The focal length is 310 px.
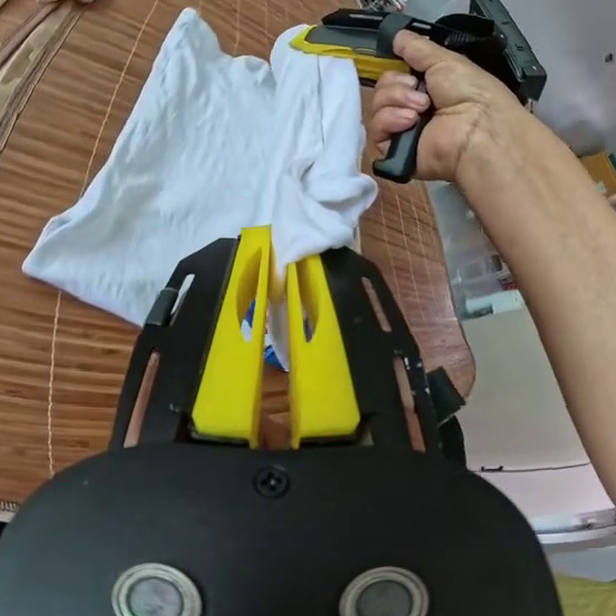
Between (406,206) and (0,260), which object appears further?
(406,206)

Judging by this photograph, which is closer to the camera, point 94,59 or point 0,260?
point 0,260

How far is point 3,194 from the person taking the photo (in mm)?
203

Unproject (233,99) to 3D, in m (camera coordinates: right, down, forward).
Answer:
(-0.123, -0.347, 0.439)

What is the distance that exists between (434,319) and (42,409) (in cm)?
81.9

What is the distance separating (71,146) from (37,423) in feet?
0.966

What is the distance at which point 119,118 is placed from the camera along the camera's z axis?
0.303 meters

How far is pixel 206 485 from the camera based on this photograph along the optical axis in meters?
0.053

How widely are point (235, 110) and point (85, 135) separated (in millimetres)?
258

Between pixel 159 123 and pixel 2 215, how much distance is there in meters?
0.238

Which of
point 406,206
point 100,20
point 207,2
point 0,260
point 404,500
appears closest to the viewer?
point 404,500

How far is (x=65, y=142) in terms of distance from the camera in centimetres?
25.2

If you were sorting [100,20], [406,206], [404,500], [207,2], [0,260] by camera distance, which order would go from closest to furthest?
[404,500] → [0,260] → [100,20] → [207,2] → [406,206]

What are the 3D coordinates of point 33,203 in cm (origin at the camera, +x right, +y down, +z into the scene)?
(-27.7, -9.2, 22.7)

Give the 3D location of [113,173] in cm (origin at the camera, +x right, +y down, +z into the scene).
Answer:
(-22.0, -14.4, 28.5)

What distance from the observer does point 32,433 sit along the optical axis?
194 millimetres

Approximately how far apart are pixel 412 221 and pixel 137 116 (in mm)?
743

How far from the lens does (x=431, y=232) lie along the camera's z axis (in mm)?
927

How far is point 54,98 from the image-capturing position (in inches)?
9.37

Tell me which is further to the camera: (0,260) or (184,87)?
(184,87)

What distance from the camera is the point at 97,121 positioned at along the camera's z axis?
0.922 ft

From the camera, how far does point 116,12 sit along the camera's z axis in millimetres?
291

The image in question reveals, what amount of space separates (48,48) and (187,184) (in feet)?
0.949
